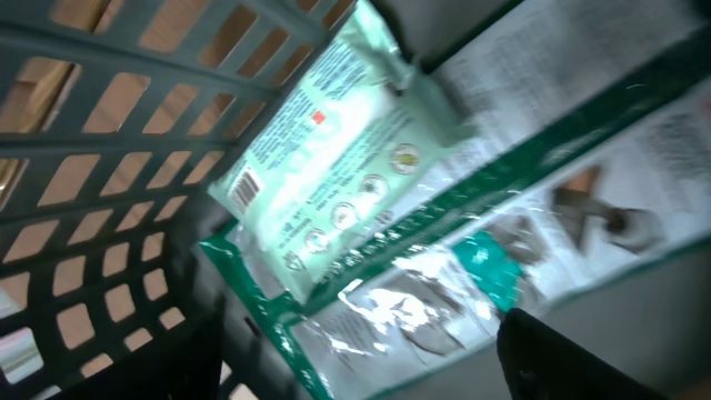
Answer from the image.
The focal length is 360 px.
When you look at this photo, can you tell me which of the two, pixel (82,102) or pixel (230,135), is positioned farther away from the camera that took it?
Pixel (230,135)

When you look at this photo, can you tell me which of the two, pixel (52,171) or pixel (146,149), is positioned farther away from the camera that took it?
Pixel (146,149)

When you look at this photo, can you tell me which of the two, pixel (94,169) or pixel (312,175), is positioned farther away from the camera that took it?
Pixel (312,175)

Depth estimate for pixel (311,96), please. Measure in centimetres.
17.2 cm

